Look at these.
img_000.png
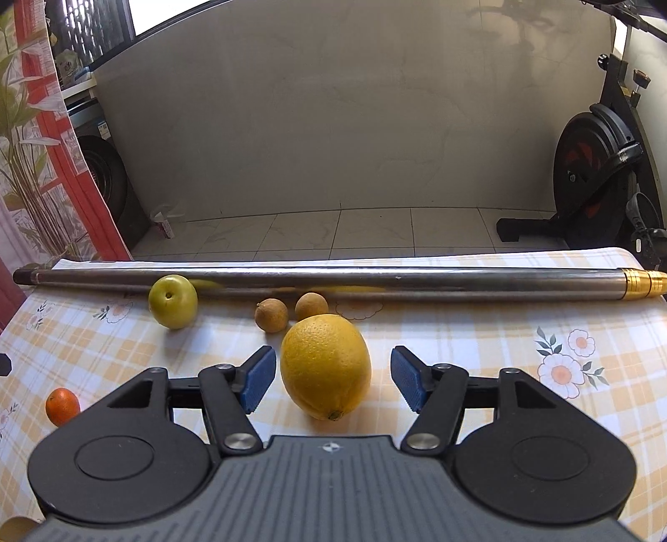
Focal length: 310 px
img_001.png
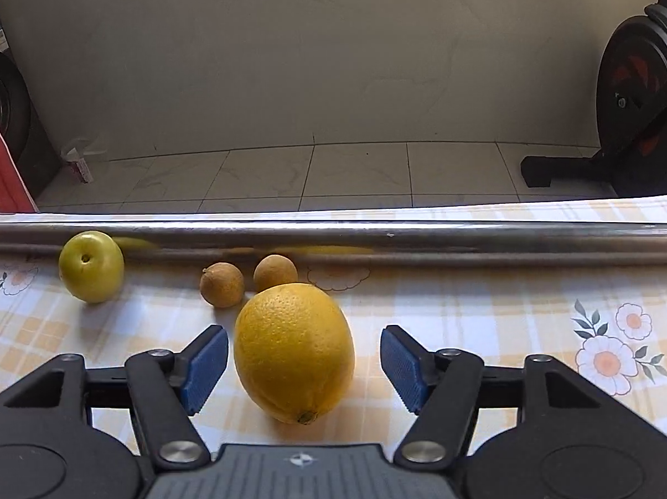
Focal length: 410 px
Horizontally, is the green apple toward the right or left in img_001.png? Left
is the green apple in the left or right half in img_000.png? Left
